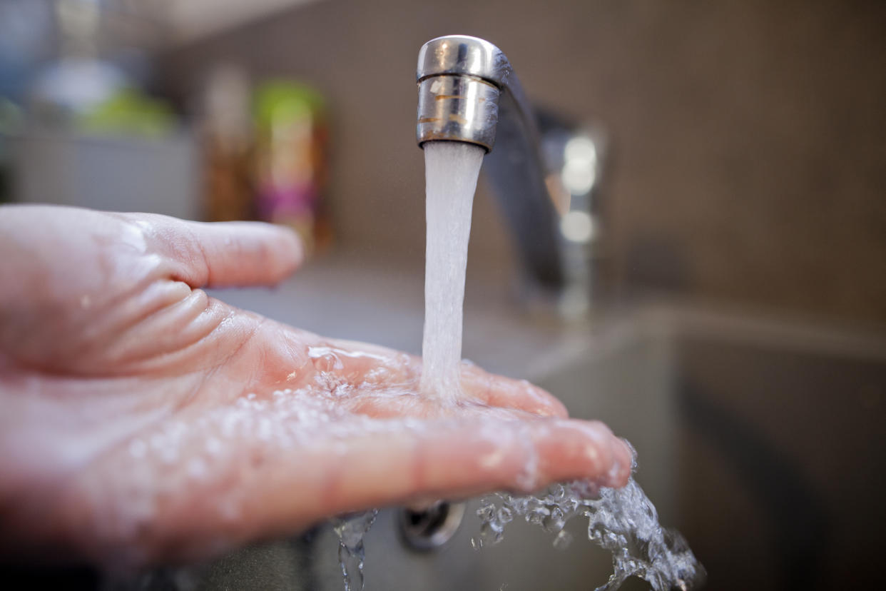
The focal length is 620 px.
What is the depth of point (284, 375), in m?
0.233
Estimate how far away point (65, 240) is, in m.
0.195
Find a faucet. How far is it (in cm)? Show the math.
Pixel: (516, 160)
Edge pixels: (439, 38), (588, 304)
Span in pixels = √((588 − 439)² + (304 − 38)²) = 305 px
True span ≈ 13.0 cm
Depth = focal length × true span / span in pixels = 620 × 13.0 / 305 = 26.4 cm
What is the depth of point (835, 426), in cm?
33.7
